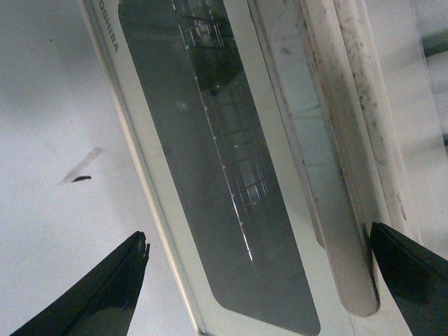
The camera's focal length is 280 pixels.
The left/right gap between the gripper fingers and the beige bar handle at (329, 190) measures 1.0 inches to the right.
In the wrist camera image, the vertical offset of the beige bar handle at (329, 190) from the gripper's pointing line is 0.7 inches up.
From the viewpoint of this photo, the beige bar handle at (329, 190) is 3.6 inches away.
